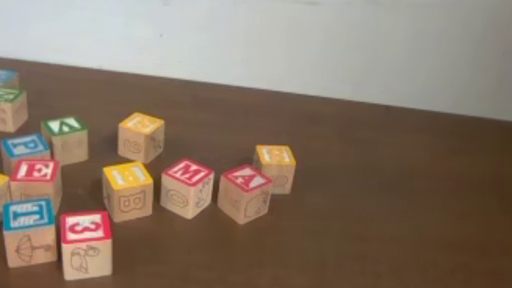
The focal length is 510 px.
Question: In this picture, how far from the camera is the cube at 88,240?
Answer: 12.5 in, roughly.

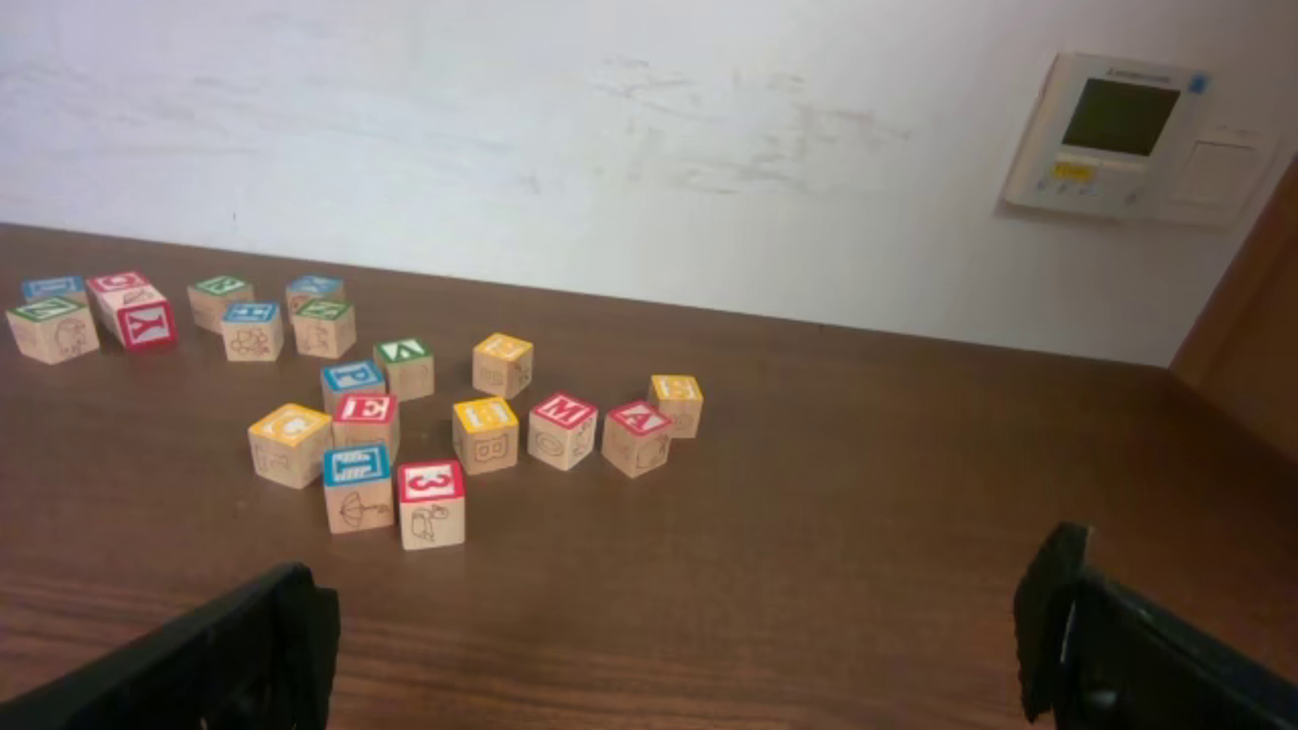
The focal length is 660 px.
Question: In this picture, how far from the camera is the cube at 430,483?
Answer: 12.7 in, roughly.

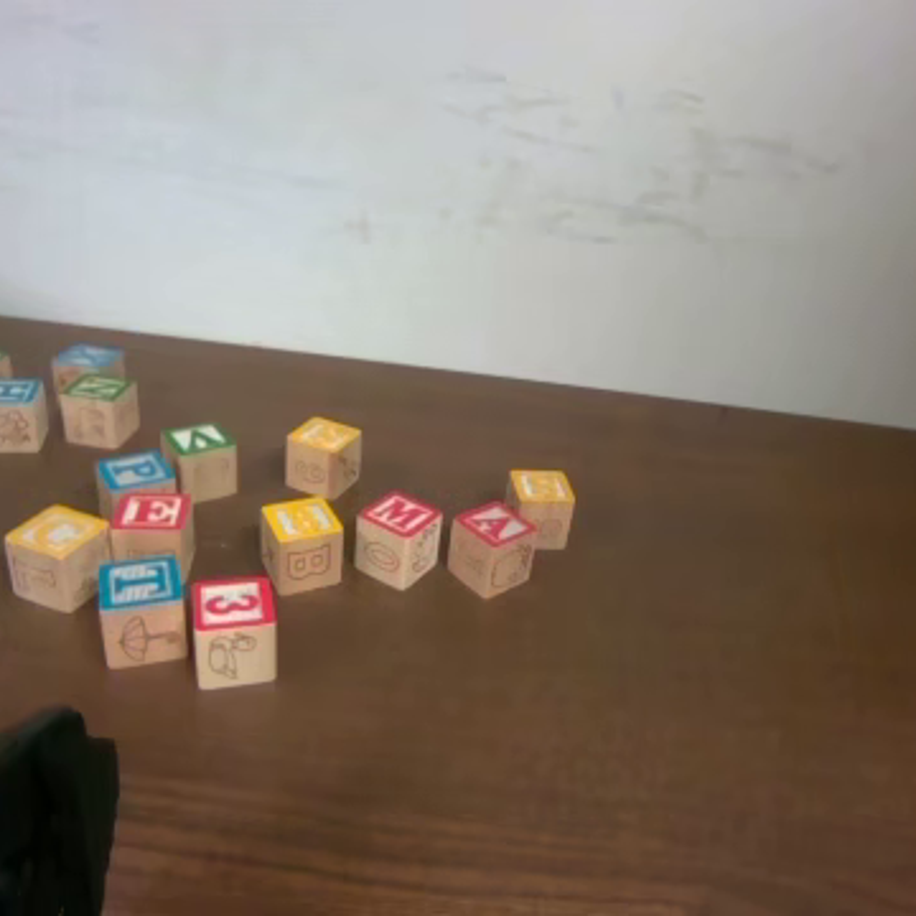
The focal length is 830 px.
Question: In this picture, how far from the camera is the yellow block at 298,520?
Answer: 15.0 in, roughly.

